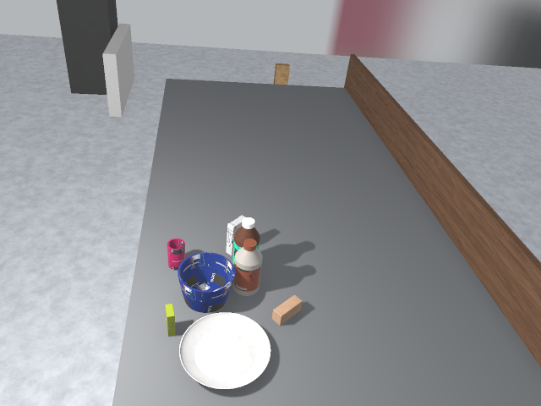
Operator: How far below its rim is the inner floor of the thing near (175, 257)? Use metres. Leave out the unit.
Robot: 0.064
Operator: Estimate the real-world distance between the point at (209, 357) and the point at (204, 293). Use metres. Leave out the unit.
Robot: 0.131
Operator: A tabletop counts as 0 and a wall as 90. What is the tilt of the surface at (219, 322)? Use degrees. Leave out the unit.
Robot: 29
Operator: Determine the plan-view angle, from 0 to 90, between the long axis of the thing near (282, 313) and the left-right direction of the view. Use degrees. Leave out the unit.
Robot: 45
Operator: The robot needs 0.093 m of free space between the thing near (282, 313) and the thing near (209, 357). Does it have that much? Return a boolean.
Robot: False
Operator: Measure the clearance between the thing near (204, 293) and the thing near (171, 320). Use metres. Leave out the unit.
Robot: 0.042
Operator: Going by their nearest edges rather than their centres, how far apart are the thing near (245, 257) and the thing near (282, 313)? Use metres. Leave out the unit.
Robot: 0.081
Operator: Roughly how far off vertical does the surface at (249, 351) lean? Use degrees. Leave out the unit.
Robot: 90
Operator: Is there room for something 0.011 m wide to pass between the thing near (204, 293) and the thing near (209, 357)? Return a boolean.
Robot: True
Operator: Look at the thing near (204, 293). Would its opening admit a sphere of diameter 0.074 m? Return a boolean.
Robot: True
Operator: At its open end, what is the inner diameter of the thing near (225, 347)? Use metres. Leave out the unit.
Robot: 0.184
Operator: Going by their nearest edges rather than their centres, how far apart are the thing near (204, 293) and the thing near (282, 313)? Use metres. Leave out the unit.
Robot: 0.107
